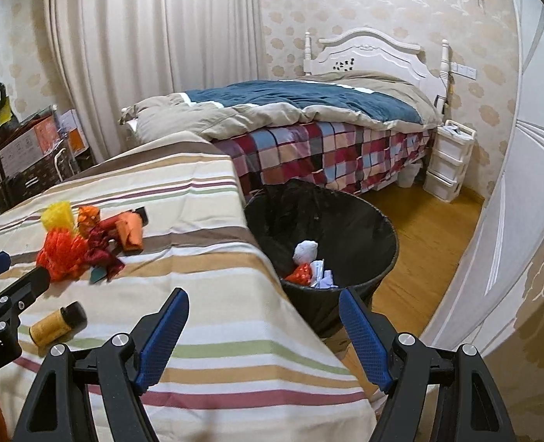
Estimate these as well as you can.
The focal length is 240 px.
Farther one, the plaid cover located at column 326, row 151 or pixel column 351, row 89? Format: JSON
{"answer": "pixel column 351, row 89"}
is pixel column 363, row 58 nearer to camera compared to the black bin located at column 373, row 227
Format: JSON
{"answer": false}
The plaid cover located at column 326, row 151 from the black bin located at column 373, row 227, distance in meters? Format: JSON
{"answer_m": 0.48}
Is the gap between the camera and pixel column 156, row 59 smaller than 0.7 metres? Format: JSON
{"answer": false}
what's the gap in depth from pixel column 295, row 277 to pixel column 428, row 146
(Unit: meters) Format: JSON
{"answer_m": 1.06}
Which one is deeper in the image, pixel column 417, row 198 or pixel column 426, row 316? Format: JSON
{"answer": "pixel column 417, row 198"}
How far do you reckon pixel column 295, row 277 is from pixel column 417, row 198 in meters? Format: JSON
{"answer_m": 1.51}
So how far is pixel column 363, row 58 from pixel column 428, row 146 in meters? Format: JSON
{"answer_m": 1.05}
